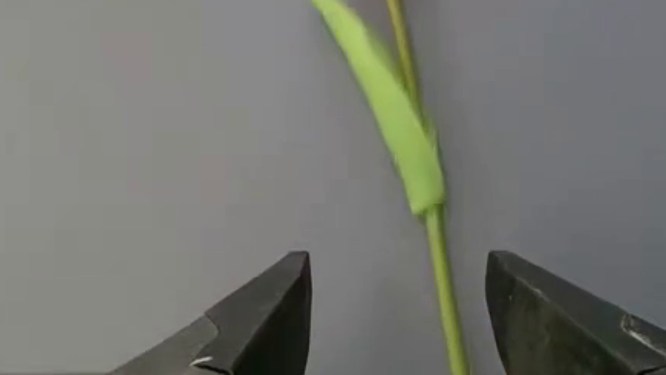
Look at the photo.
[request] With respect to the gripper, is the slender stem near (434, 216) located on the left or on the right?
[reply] right
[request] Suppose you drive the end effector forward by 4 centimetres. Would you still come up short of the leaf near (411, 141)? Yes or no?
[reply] yes
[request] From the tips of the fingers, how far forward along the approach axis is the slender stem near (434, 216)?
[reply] 5.5 centimetres
